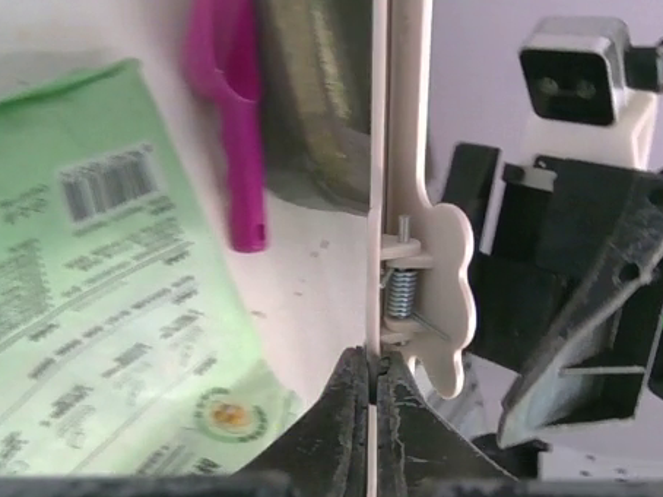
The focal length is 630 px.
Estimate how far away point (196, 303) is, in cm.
40.3
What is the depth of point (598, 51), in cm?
25.1
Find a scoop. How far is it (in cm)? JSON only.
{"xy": [221, 38], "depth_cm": 45.3}
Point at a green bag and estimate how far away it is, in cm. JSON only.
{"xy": [6, 331], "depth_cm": 28.5}
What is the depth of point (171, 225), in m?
0.381
